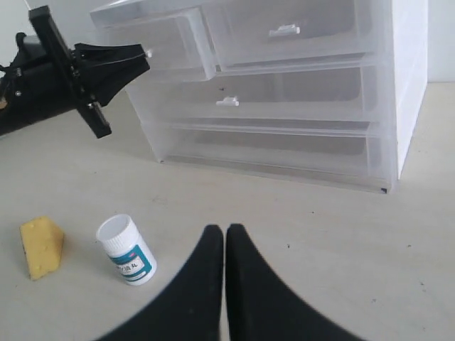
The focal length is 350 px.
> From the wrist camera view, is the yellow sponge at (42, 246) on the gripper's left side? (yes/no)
yes
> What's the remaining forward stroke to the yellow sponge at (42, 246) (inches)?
Something like 10.6 inches.
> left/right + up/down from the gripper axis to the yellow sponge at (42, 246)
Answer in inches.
Move the gripper 8.7 inches left and 7.2 inches down.
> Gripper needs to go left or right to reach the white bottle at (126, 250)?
Going by the photo, left.
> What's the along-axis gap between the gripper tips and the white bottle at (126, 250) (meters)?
Approximately 0.188 meters.
